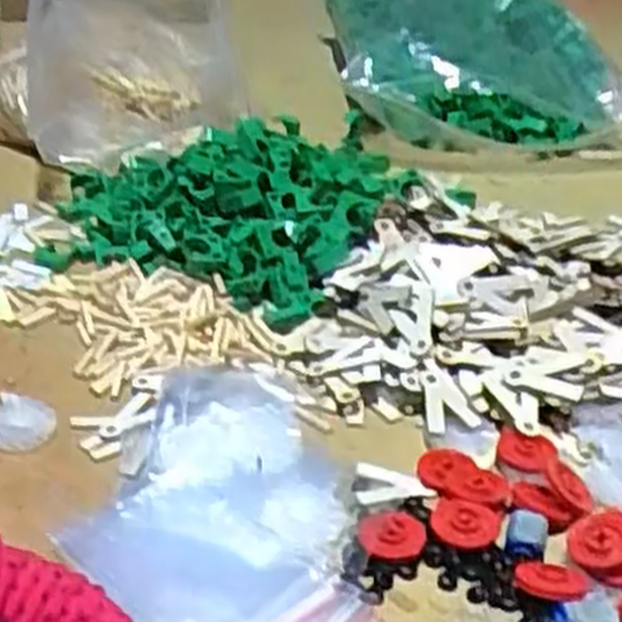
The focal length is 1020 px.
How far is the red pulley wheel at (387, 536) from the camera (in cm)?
50.7
